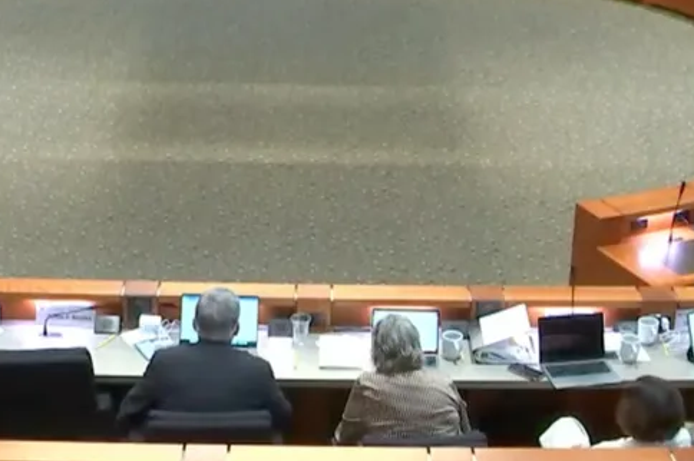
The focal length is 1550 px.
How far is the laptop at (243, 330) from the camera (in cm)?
627.3
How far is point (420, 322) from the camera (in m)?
6.230
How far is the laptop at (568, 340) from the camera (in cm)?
614.8
